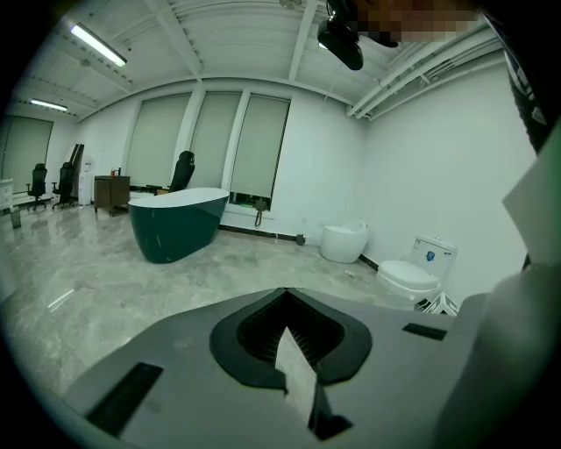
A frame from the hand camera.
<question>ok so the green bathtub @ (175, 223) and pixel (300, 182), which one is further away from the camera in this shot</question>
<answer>Pixel (300, 182) lies farther out.</answer>
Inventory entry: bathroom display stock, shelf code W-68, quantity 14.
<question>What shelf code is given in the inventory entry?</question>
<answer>The shelf code is W-68.</answer>
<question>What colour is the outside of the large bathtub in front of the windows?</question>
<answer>The outside of the large bathtub is dark green.</answer>
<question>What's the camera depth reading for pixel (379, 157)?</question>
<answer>It's 6 ft away.</answer>
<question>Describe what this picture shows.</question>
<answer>A fisheye view of a large, bright room with a freestanding bathtub, a toilet, office chairs and tall windows with blinds, with part of a gripper device in the foreground.</answer>
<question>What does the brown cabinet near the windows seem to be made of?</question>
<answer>Wood, by the look of it</answer>
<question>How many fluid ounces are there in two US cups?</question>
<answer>16 fluid ounces</answer>
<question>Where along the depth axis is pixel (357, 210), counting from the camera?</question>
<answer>7 ft or so.</answer>
